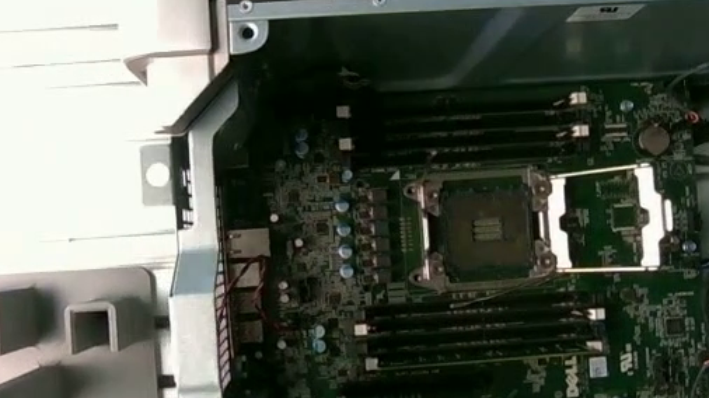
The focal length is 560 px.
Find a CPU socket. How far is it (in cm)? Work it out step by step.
Pixel: (484, 217)
Opposite edges: (422, 233), (546, 225)
Span in pixels = √((546 - 422)² + (233 - 225)²) = 124 px
True span ≈ 8.1 cm
Distance = focal length · true span / span in pixels = 560 · 8.1 / 124 = 36.6 cm
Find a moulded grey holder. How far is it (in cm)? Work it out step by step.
Pixel: (116, 323)
Opposite edges: (65, 328), (149, 323)
Span in pixels = √((149 - 65)² + (328 - 323)²) = 84 px
True span ≈ 5.4 cm
Distance = focal length · true span / span in pixels = 560 · 5.4 / 84 = 36.0 cm
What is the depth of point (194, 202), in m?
0.219
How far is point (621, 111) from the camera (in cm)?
36.3
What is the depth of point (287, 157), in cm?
35.6
